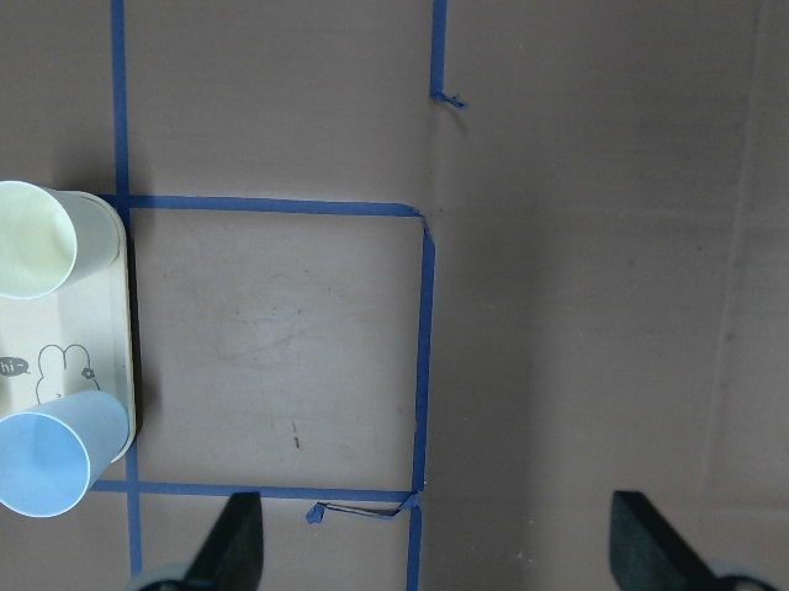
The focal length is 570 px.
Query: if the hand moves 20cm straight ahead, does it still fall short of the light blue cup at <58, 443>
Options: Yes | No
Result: Yes
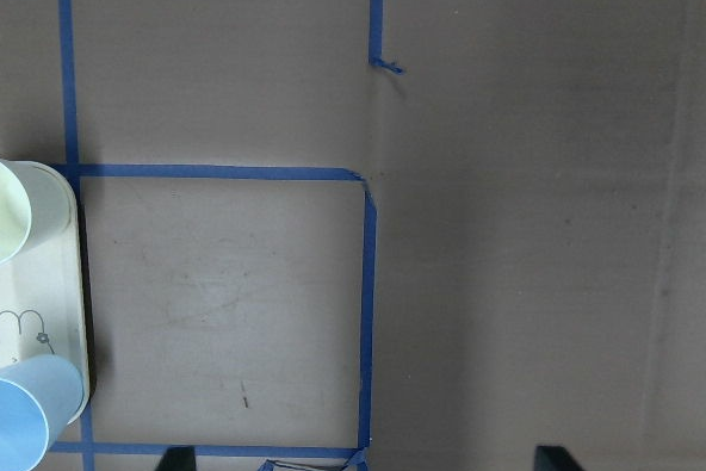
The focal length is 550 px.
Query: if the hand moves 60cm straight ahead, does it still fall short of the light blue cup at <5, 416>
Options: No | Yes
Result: No
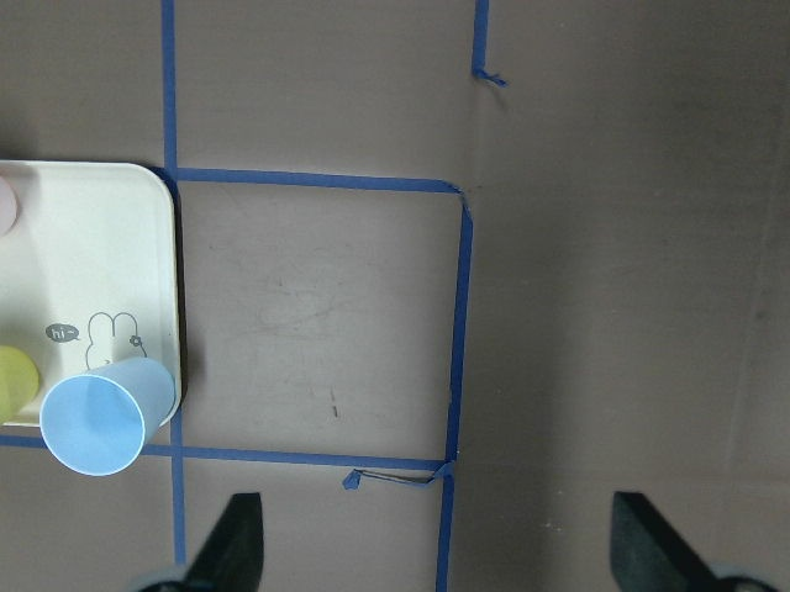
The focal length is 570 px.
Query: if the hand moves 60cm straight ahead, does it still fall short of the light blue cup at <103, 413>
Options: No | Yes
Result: No
